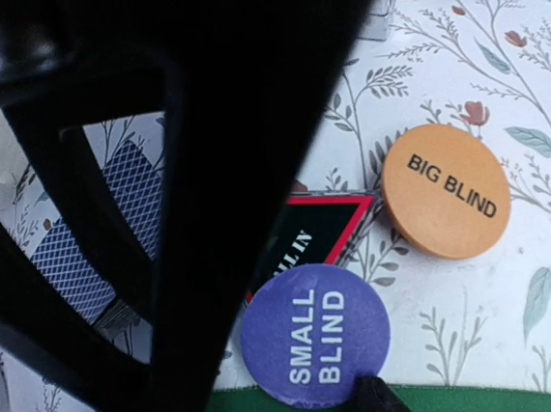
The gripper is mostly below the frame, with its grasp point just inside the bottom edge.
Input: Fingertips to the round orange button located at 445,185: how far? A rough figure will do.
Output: My estimate: 9cm.
